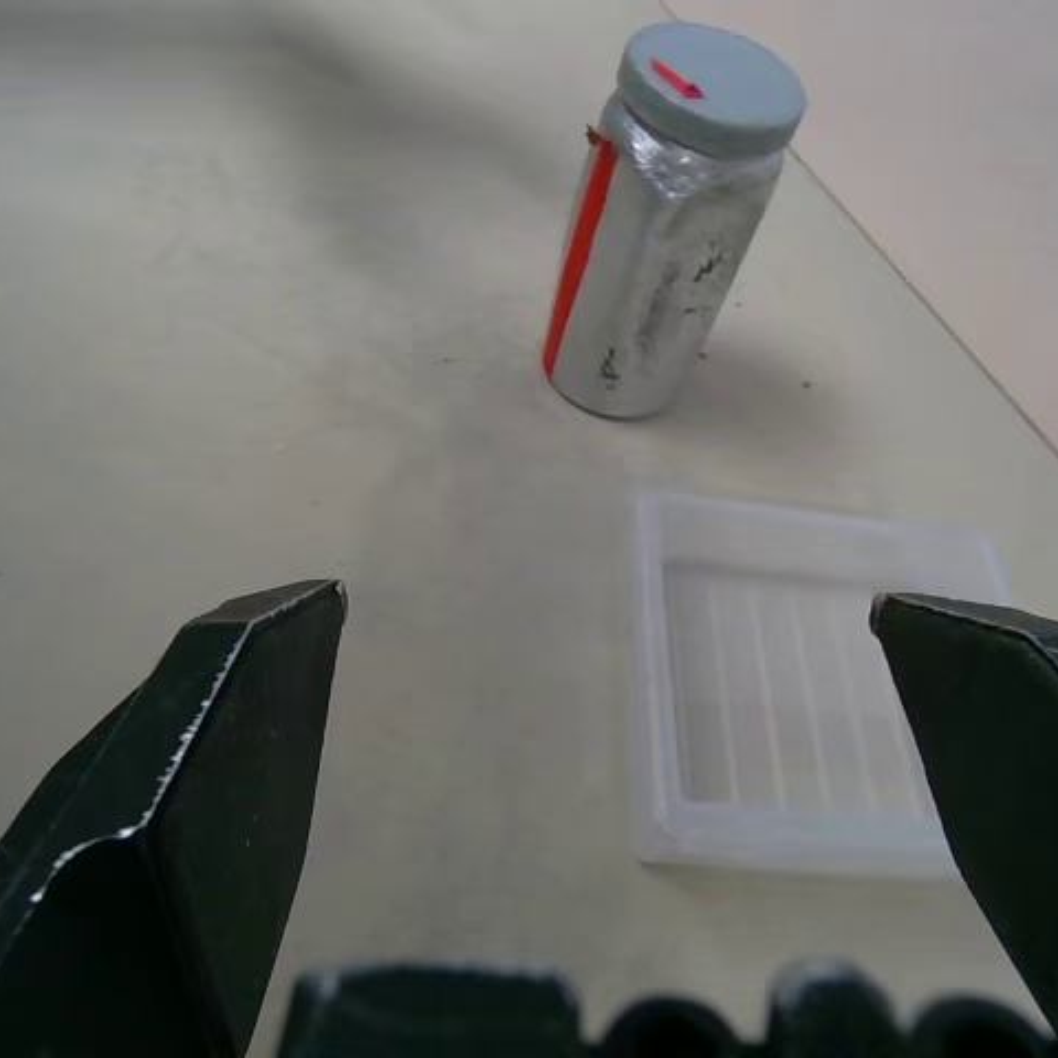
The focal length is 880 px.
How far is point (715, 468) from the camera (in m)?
0.294
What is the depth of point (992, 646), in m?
0.080
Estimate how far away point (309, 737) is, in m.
0.092
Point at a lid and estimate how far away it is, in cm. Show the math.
Position in the image: (713, 89)
Edges: (626, 46), (791, 129)
Apparent span = √((791 - 626)² + (129 - 46)²) = 185 px
Real span ≈ 4.9 cm
Depth = focal length × real span / apparent span = 880 × 4.9 / 185 = 23.3 cm
